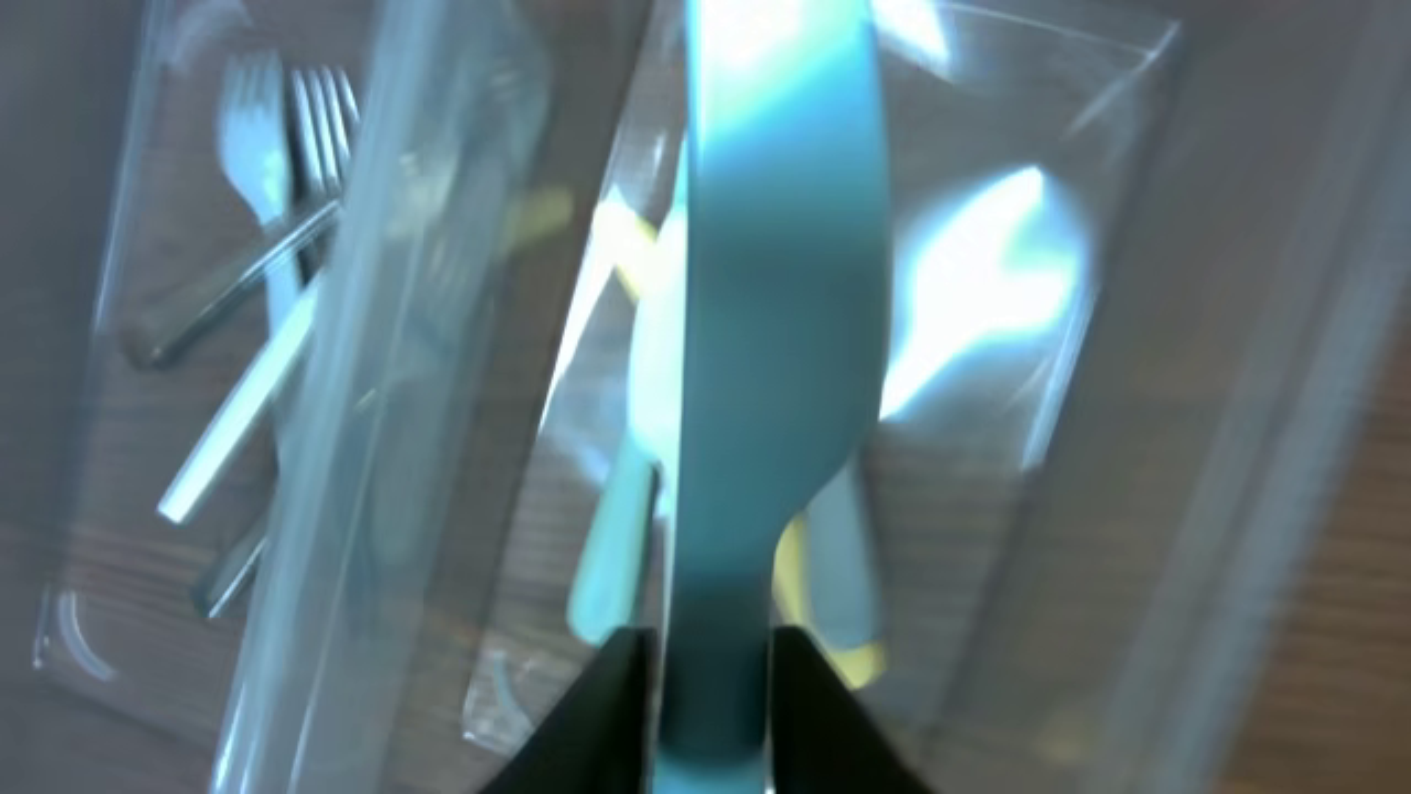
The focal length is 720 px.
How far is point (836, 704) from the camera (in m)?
0.069
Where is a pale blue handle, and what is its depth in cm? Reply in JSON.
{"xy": [609, 563], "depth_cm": 24.9}
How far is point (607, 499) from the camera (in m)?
0.248
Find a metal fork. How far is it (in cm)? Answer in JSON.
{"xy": [325, 106], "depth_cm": 25.5}
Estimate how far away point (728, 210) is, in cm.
7.2
